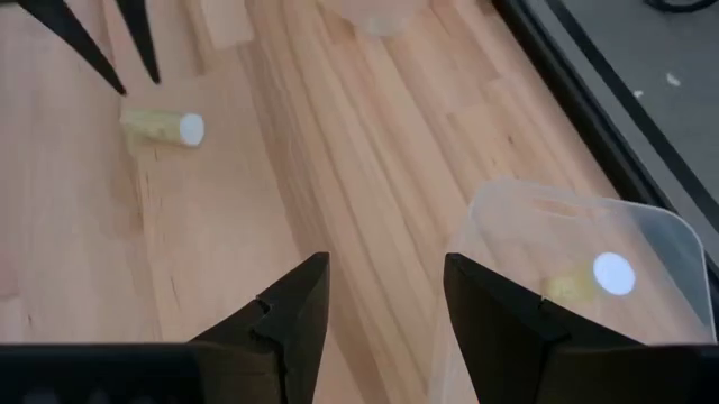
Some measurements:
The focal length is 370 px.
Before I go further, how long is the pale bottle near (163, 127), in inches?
2.9 in.

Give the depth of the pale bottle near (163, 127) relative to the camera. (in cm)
32.2 cm.

